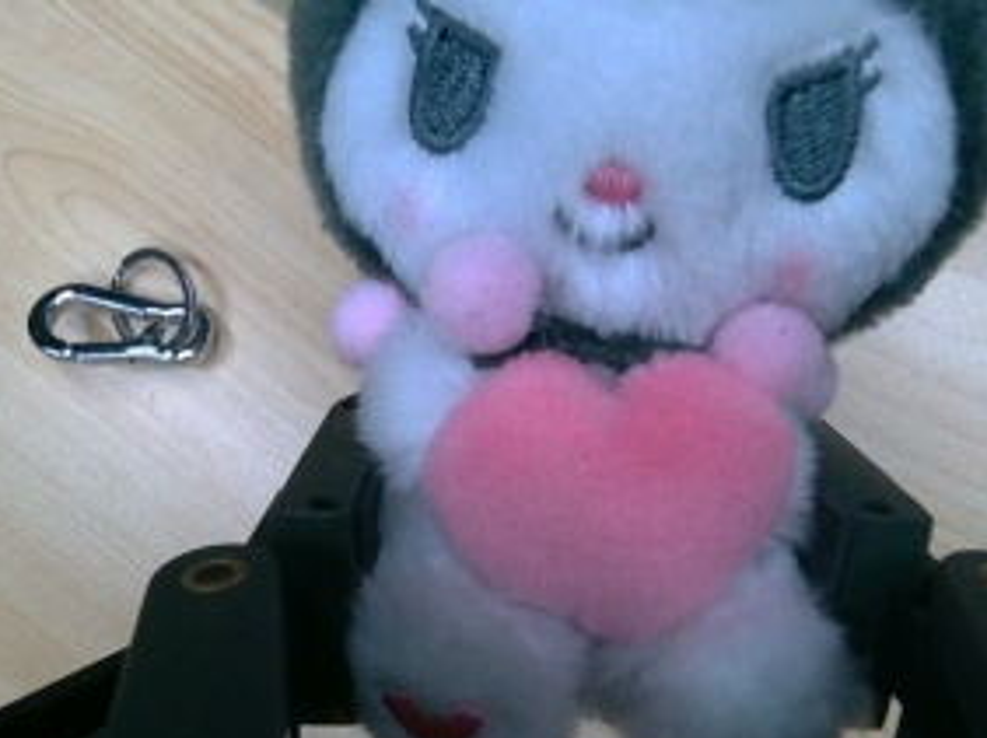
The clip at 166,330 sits 213 mm from the camera.
